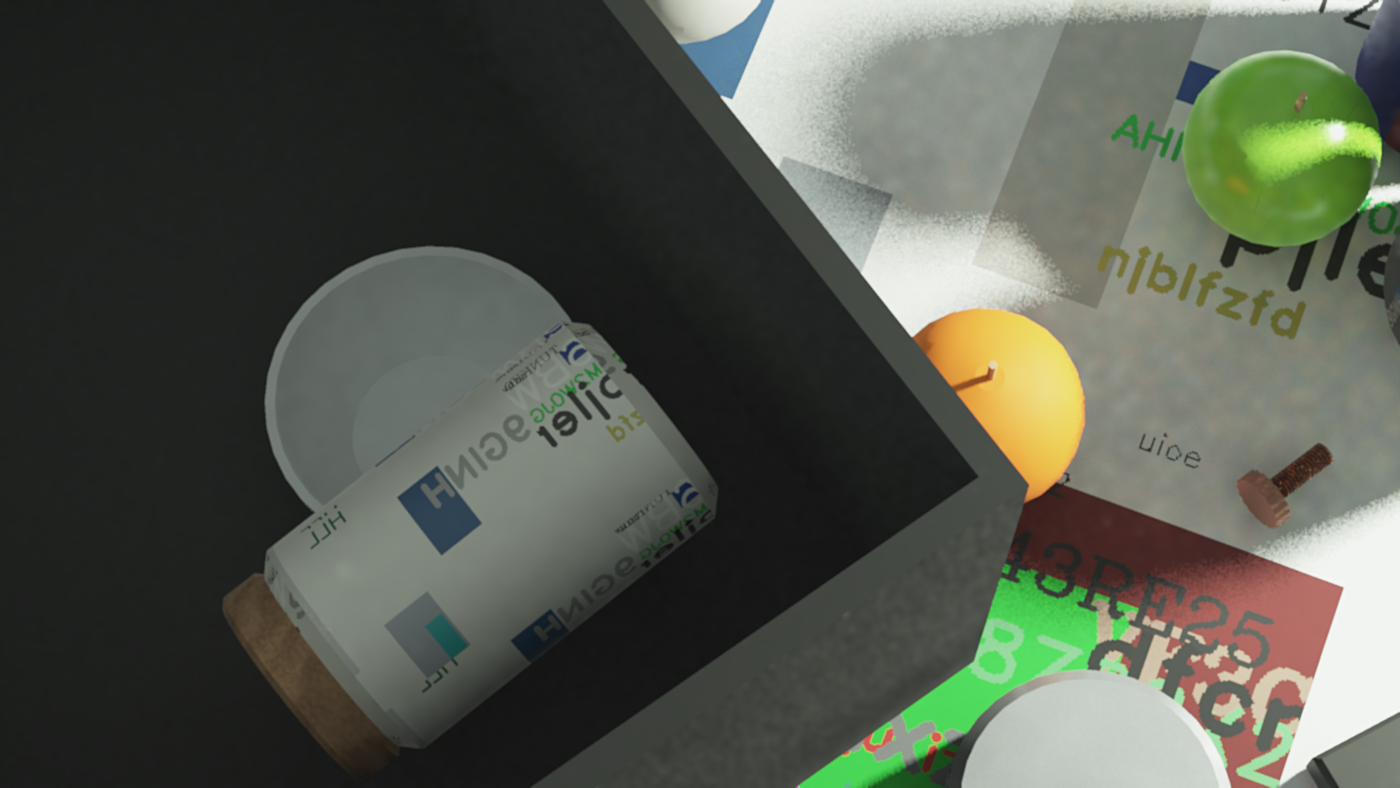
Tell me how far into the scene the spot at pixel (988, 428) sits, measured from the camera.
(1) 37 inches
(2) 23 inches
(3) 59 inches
(1) 37 inches
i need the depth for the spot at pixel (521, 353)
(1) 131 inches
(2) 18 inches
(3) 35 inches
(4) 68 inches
(3) 35 inches
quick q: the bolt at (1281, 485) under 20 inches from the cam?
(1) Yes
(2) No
(2) No
